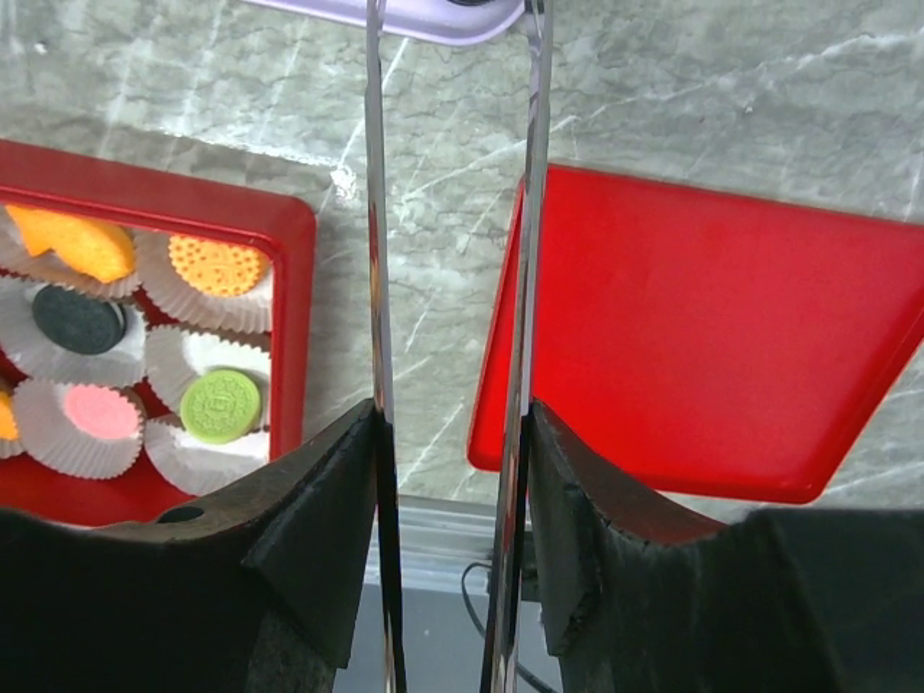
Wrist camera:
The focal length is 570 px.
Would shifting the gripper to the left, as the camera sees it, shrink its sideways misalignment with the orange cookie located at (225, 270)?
yes

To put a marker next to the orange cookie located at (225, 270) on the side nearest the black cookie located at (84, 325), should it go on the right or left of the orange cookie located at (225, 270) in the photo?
left

